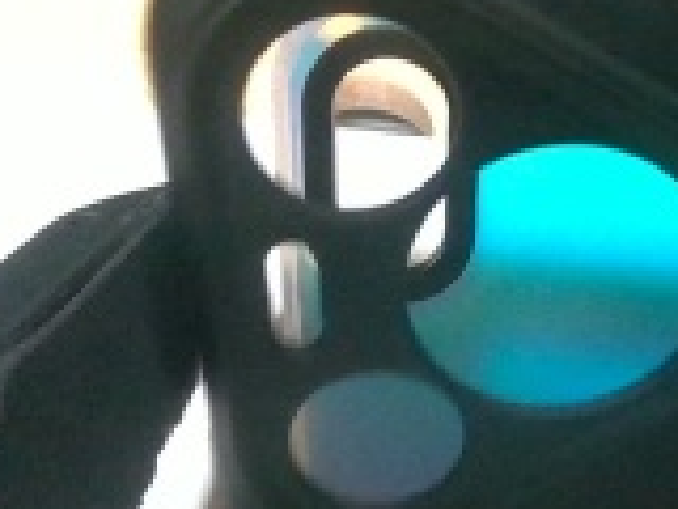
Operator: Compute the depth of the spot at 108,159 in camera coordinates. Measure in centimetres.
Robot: Close to 26.5 centimetres.
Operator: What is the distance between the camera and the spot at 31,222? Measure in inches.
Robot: Depth: 10.1 inches.
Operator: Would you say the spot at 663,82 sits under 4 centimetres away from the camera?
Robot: No
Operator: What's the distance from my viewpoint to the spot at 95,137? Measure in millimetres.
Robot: About 270 millimetres from the camera.
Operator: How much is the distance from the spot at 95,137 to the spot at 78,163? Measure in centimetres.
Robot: My estimate is 0.9 centimetres.
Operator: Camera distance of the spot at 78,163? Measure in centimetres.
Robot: It's roughly 26.5 centimetres from the lens.
